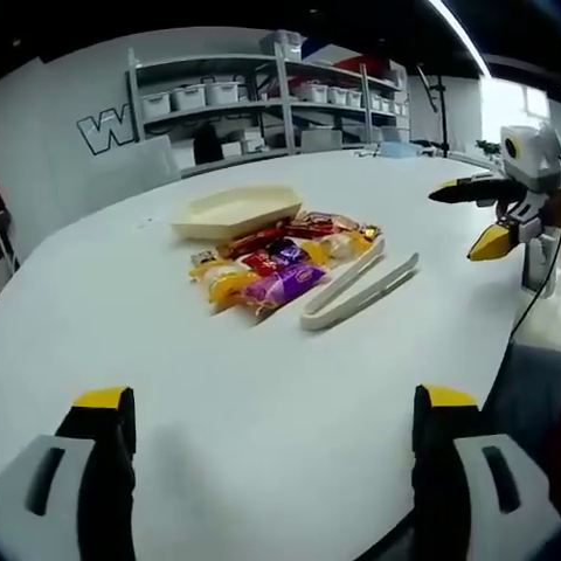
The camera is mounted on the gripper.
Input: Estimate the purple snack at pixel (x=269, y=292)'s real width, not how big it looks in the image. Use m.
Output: Maybe 0.027 metres.
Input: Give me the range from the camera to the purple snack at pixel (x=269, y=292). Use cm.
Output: Depth: 19.7 centimetres.
